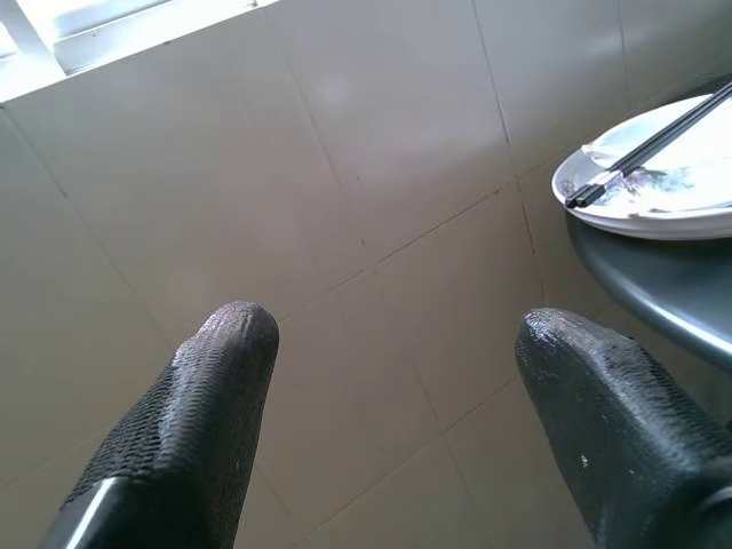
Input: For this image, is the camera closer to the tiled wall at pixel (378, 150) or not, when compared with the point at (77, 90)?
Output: Nope.
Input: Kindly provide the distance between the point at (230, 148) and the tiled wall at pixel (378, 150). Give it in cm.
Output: 13.5 cm.
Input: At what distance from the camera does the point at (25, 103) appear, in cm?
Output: 30.6 cm.
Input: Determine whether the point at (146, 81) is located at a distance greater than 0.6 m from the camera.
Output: Nope.
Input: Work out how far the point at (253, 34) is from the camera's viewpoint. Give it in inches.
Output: 14.1 in.
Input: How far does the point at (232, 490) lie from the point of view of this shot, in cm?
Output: 7.1 cm.
